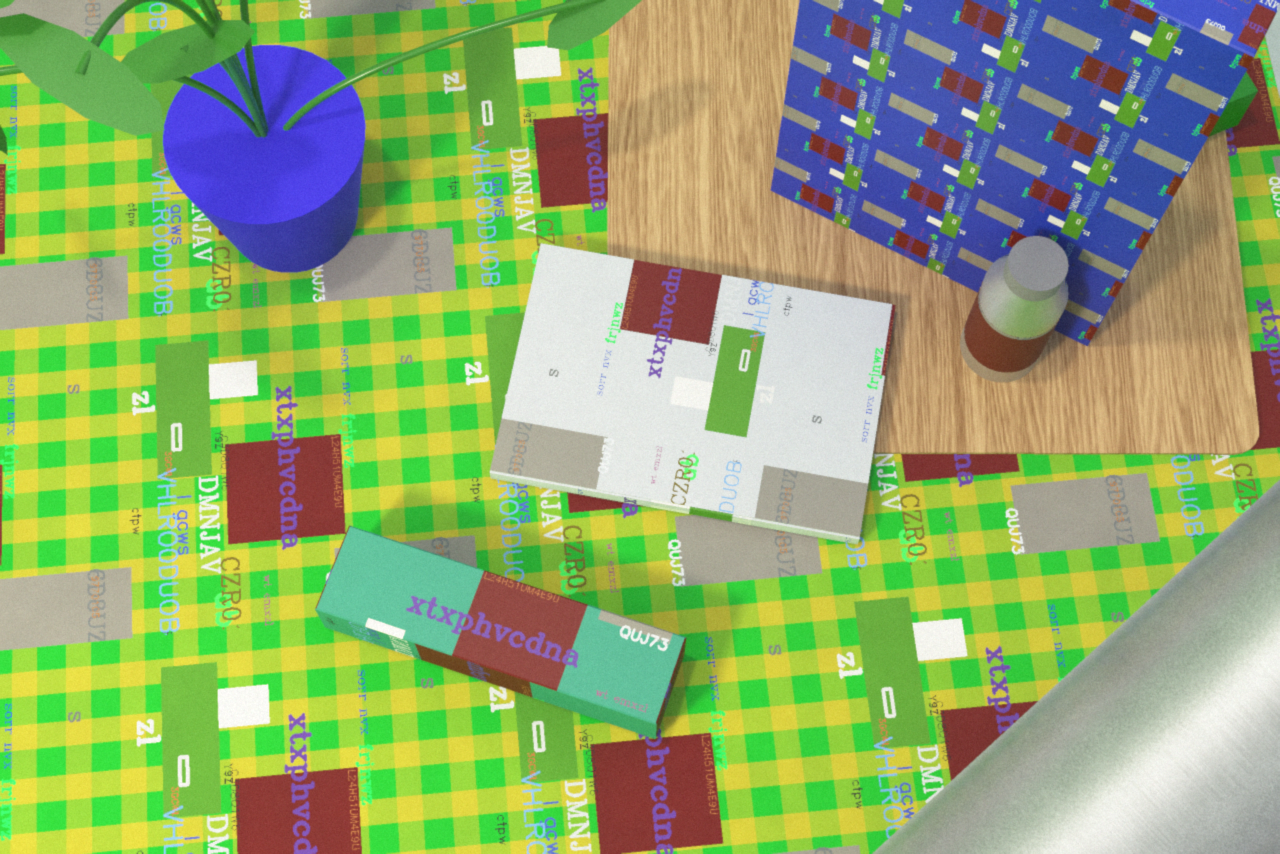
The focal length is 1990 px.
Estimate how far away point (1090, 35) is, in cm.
84.6
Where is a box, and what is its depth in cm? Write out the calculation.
Position in the image: (502, 631)
Edges: (329, 574), (672, 688)
Span in pixels = √((672 - 329)² + (688 - 574)²) = 361 px
Physical span ≈ 18.3 cm
Depth = focal length × physical span / span in pixels = 1990 × 18.3 / 361 = 100.9 cm
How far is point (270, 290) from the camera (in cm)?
110.3
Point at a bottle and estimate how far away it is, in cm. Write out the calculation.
Position in the image: (1016, 310)
Edges: (979, 289), (1054, 327)
Span in pixels = √((1054 - 979)² + (327 - 289)²) = 84 px
Physical span ≈ 4.3 cm
Depth = focal length × physical span / span in pixels = 1990 × 4.3 / 84 = 101.9 cm
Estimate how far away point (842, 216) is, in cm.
110.6
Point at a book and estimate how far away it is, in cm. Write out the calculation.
Position in the image: (696, 393)
Edges: (514, 361), (876, 424)
Span in pixels = √((876 - 514)² + (424 - 361)²) = 367 px
Physical span ≈ 19.8 cm
Depth = focal length × physical span / span in pixels = 1990 × 19.8 / 367 = 107.4 cm
